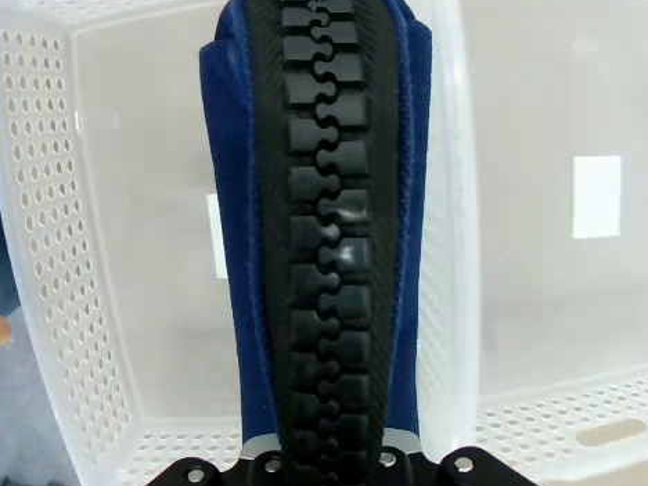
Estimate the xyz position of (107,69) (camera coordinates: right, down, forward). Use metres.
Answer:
(-0.124, -0.100, 0.258)

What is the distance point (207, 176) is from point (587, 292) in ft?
0.809

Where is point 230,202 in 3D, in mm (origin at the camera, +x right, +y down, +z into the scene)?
(-26, -11, 138)

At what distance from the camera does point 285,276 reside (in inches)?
3.23

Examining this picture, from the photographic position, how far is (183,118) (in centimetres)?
26.6

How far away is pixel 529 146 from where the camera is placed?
0.271m

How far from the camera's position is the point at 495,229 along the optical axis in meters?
0.283

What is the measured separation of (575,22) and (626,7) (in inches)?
1.71

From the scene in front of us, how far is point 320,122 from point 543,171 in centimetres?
23.7

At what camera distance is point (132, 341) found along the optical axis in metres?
0.297

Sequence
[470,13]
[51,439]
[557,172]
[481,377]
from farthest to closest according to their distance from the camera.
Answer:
[51,439] > [481,377] > [557,172] > [470,13]

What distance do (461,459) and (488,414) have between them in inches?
8.20

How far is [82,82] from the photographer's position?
25.8 cm

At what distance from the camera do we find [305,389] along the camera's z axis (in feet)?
0.277

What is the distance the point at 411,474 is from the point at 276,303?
0.056 metres

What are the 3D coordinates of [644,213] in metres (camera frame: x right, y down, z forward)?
(0.209, -0.019, 0.281)

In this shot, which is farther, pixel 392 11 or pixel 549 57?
pixel 549 57

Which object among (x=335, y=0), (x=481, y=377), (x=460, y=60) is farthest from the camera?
(x=481, y=377)

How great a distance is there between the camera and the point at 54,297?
234 millimetres

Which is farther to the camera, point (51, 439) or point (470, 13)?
point (51, 439)

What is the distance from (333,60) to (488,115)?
214 millimetres

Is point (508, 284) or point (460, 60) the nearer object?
point (460, 60)

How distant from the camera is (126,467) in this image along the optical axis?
27.0 cm
